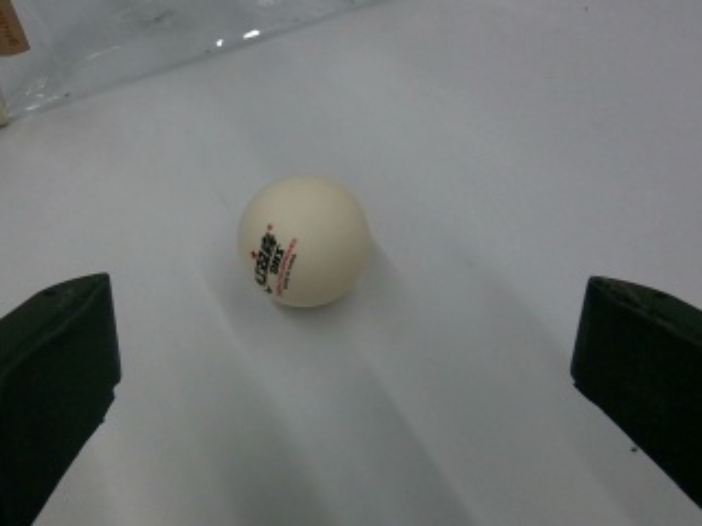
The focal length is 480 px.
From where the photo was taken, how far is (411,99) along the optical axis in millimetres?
210

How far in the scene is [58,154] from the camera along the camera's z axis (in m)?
0.175

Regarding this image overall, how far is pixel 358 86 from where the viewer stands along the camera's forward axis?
0.211 meters

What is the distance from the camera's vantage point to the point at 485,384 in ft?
0.490

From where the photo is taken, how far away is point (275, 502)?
0.411ft

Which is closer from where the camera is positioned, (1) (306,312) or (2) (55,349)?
(2) (55,349)

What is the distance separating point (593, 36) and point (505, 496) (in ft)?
0.728

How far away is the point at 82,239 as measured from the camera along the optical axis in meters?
0.157

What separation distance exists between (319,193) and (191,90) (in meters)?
0.105

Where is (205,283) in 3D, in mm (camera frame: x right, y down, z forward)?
(-49, 7, 155)

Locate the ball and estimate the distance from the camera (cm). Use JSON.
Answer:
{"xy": [303, 239], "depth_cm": 12.7}

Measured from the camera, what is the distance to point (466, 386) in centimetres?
14.8

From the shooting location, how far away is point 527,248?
17.7 cm

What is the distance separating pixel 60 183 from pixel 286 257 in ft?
0.342

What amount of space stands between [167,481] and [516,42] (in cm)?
23.8

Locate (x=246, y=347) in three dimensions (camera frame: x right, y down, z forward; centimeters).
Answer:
(-3.3, 2.6, 14.6)

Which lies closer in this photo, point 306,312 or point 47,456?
point 47,456

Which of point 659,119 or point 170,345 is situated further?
point 659,119
